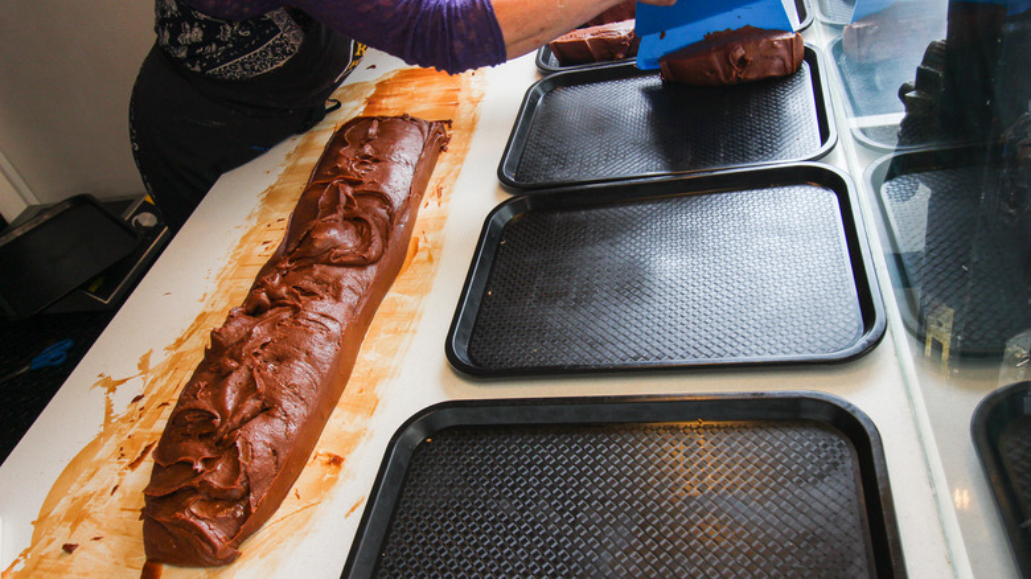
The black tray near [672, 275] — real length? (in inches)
Roughly 15.4 inches.
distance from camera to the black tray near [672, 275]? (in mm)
Estimated at 808 millimeters.
